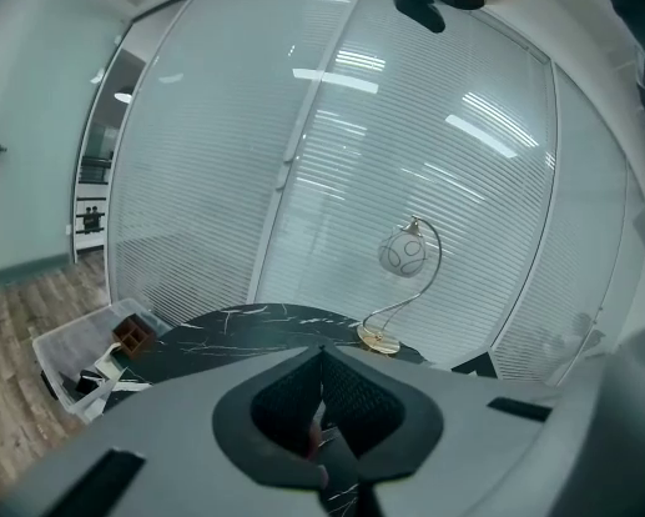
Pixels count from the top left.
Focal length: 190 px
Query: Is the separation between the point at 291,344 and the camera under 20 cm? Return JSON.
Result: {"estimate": false}
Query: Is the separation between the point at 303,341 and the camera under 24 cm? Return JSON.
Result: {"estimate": false}
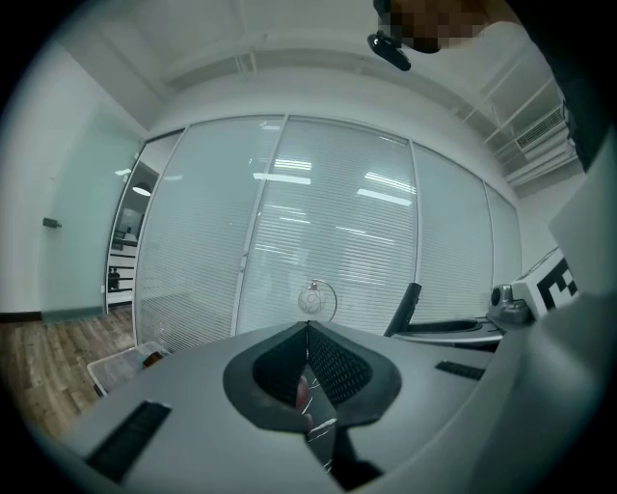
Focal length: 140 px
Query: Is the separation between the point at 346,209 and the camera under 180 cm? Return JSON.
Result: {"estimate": true}
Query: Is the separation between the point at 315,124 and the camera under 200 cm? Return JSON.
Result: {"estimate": true}
